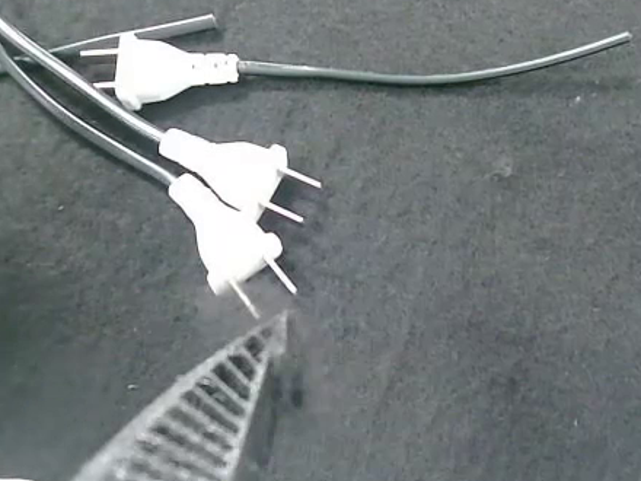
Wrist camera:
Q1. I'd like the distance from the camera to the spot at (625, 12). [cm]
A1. The spot at (625, 12) sits about 22.2 cm away.

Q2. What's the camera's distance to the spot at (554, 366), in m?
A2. Estimated at 0.186 m.

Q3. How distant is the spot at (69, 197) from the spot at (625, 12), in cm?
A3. Around 19.5 cm.

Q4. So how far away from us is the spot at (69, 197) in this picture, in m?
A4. Roughly 0.218 m.

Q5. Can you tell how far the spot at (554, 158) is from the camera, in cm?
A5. About 20.7 cm from the camera.

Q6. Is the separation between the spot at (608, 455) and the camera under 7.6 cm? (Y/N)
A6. N

